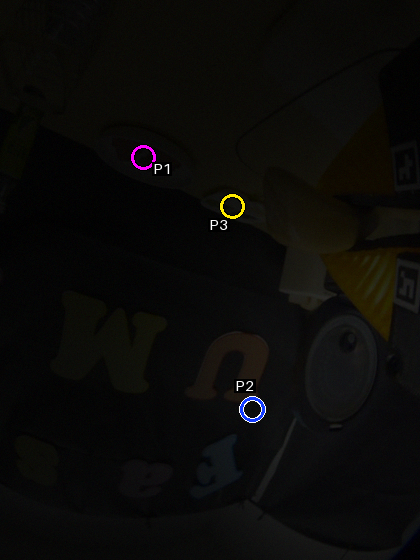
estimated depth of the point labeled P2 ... 98.1 cm
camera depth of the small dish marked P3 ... 64.8 cm
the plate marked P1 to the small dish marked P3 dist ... 26.4 cm
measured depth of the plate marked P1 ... 49.9 cm
